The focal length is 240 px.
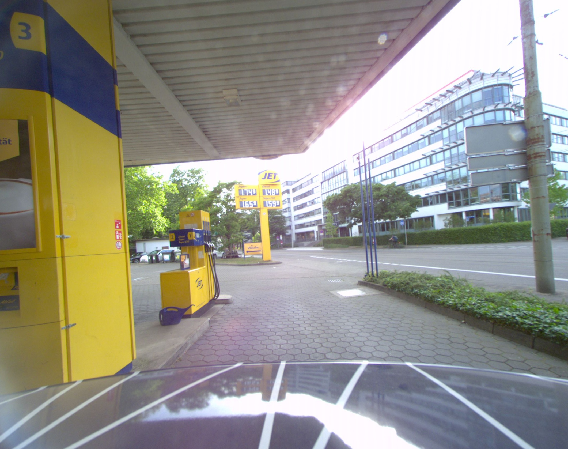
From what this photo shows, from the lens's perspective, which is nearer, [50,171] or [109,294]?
[50,171]

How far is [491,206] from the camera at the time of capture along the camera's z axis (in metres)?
31.2

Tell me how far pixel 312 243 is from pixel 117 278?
59.9 metres

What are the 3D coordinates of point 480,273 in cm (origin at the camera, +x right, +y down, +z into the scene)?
(835, 208, 1020)

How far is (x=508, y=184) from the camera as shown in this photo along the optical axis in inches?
250

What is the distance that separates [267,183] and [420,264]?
13.1 m

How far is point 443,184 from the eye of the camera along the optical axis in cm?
3627

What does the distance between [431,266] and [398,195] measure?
20.1 meters

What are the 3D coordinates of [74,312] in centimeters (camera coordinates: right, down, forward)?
(-180, 76, 206)

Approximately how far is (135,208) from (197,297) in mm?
35336

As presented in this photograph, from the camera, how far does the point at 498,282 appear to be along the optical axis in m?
8.42

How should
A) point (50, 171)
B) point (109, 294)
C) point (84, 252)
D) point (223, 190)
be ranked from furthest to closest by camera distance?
point (223, 190)
point (109, 294)
point (84, 252)
point (50, 171)

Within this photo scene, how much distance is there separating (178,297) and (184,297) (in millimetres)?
114

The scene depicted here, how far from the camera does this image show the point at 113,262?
2.57 meters

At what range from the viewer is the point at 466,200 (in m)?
33.6

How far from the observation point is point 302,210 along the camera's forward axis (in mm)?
77941

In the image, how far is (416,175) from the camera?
40441 millimetres

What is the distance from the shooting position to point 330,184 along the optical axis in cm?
6203

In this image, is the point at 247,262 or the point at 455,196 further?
the point at 455,196

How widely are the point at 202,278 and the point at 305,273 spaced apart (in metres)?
8.80

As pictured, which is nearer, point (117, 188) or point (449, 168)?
point (117, 188)

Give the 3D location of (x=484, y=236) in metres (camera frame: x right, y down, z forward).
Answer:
(20.33, 1.29, 24.65)

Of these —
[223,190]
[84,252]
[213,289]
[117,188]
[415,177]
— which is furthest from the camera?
[415,177]
